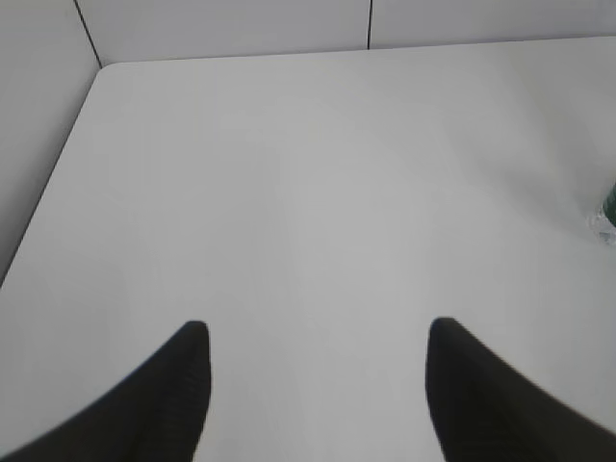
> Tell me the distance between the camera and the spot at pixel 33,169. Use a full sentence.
Measured from the camera, the spot at pixel 33,169 is 53.2 cm away.
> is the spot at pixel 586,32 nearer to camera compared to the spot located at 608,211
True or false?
false
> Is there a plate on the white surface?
No, there is no plate in view.
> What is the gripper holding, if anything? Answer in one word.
Nothing
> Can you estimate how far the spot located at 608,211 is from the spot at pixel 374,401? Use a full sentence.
The spot at pixel 374,401 and the spot located at 608,211 sit about 28.1 cm from each other.
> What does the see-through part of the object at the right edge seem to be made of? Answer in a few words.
Clear plastic or glass
